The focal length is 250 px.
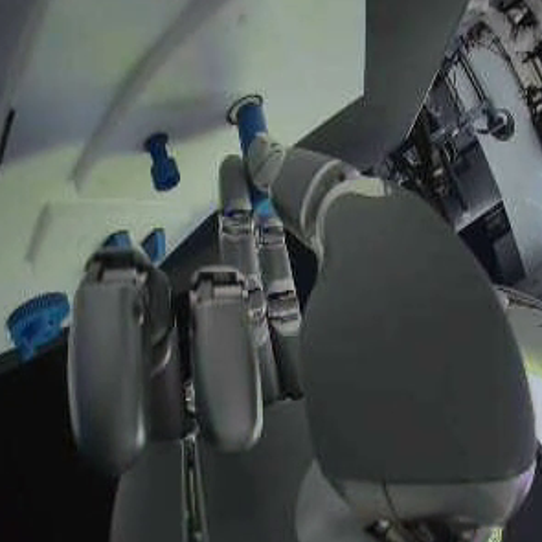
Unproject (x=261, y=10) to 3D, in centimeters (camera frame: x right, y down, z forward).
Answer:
(-0.8, -8.6, 8.1)

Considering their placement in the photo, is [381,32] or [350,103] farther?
[350,103]

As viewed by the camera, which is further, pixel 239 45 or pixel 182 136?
pixel 182 136

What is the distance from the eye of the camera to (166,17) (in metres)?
0.066

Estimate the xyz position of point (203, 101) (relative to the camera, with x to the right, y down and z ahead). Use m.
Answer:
(-0.035, -0.064, 0.109)

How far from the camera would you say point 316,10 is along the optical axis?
0.093 metres

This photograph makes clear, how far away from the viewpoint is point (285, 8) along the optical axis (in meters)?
0.086

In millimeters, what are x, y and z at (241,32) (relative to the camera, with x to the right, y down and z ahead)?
(-16, -79, 86)

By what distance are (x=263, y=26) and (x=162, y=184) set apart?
7.3 cm

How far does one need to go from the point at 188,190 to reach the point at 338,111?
14.7 cm

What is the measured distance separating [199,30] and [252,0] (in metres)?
0.023

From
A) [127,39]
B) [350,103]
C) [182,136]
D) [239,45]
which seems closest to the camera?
[127,39]

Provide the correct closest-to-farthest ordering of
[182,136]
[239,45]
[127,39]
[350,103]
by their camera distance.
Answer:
[127,39] < [239,45] < [182,136] < [350,103]

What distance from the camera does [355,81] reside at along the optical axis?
0.173m

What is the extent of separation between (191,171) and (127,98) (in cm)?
7.7

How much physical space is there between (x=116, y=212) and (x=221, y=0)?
120mm

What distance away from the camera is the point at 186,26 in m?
0.072

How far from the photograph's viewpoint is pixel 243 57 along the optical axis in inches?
3.90

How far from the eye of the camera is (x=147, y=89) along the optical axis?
8.5cm

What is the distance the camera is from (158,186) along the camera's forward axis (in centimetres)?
11.1

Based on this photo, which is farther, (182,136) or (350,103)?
(350,103)

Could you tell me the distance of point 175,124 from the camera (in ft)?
0.364
